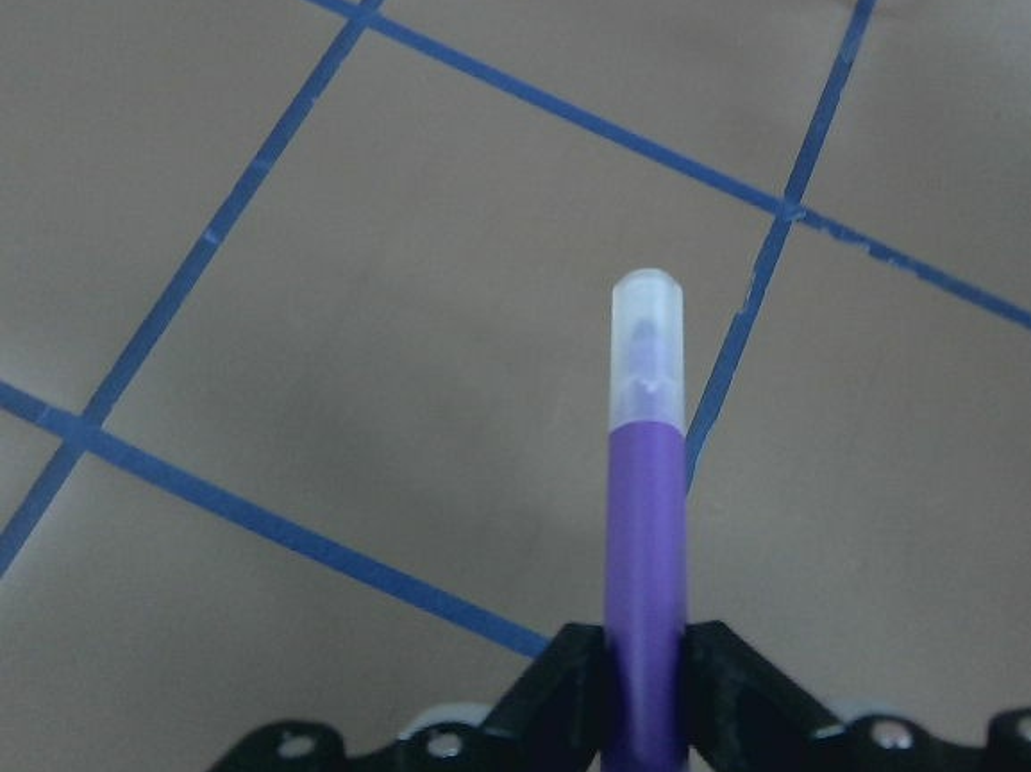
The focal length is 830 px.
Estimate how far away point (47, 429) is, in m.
0.34
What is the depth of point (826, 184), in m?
0.43
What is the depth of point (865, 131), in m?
0.45
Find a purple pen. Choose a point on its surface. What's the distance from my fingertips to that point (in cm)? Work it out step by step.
Where the fingertips would meet: pixel (640, 663), depth ≈ 16.0 cm
Purple pen: pixel (645, 604), depth ≈ 15.7 cm
Ahead = object depth − fingertip depth = 15.7 − 16.0 = -0.3 cm
Right of the fingertips ≈ 0.1 cm
Down from the fingertips ≈ -1.2 cm
Total distance = √(ahead² + right² + down²) = √((-0.3)² + 0.1² + (-1.2)²) = 1.2 cm
